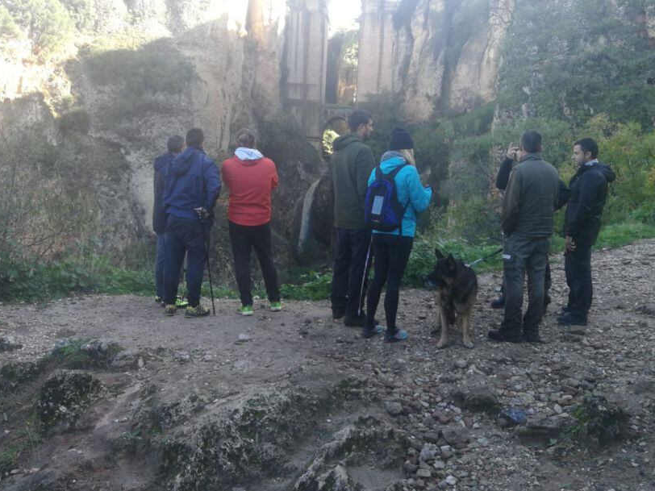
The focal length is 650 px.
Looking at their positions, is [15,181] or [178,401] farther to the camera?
[15,181]

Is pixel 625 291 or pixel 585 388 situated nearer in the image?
pixel 585 388

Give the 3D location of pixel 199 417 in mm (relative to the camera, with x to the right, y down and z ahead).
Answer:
(-883, 1186, 4509)

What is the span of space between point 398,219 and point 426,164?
40.2m

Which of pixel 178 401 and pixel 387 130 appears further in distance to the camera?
pixel 387 130

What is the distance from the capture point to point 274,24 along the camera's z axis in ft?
126

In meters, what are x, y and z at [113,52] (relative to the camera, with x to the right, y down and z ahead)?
(-8.79, -7.91, 26.78)

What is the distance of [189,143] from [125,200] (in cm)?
1894

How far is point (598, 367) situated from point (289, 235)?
2894 cm

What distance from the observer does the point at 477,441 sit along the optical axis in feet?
14.9

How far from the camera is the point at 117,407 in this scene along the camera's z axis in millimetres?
4879

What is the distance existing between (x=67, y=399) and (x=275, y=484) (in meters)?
1.82

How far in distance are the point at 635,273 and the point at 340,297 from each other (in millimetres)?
4176

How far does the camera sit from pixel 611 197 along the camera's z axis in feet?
47.3

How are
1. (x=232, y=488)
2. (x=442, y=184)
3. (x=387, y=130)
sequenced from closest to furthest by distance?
(x=232, y=488) < (x=442, y=184) < (x=387, y=130)

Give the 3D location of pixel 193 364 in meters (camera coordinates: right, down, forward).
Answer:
(-1.12, 1.00, 5.50)

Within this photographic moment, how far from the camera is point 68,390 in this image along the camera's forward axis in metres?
4.91

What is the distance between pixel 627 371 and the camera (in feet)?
17.3

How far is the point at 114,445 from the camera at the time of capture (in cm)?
448

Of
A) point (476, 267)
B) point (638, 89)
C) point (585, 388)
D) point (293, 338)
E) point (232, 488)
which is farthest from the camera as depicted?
point (638, 89)

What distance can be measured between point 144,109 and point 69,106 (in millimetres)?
3066

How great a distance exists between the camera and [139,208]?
989 inches

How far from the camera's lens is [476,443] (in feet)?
14.8
